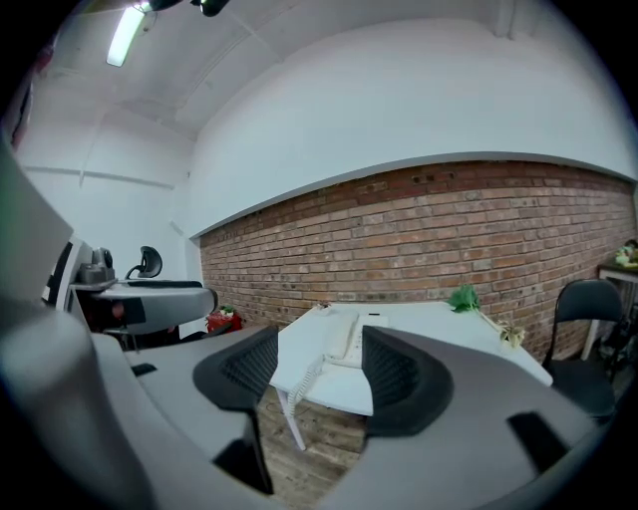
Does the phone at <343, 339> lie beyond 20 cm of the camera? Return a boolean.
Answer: true
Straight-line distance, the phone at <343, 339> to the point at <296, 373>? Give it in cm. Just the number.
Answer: 15.2
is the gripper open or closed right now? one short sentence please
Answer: the gripper is open.
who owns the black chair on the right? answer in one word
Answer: unknown
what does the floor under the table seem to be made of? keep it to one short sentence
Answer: it looks like it's made of wood.
